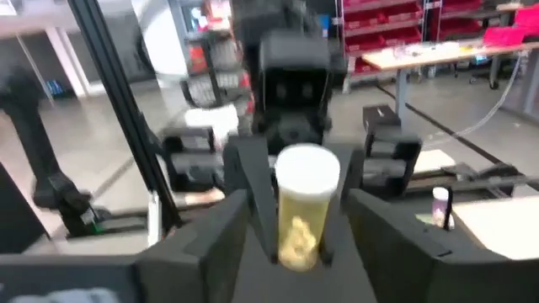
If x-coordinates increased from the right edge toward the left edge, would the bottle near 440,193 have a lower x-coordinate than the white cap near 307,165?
yes
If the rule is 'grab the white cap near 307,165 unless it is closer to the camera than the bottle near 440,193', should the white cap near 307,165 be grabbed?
no
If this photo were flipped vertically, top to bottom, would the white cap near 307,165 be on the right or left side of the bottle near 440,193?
left
